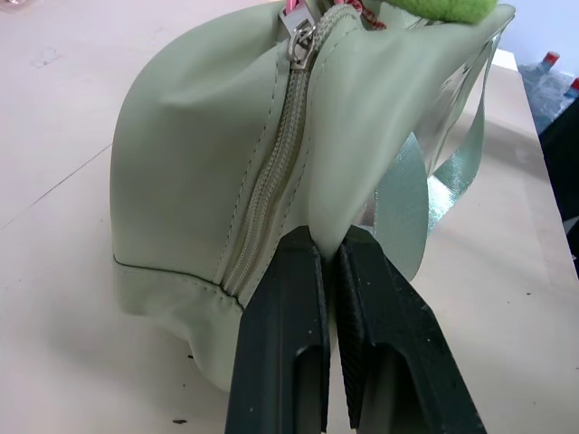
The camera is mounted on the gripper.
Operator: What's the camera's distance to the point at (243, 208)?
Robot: approximately 11.3 cm
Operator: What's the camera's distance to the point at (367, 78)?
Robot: approximately 9.1 cm
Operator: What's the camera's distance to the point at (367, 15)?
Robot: approximately 11.0 cm
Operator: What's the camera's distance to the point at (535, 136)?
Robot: approximately 43.2 cm
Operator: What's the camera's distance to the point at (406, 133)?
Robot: approximately 9.1 cm
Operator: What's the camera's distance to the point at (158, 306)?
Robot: approximately 14.0 cm
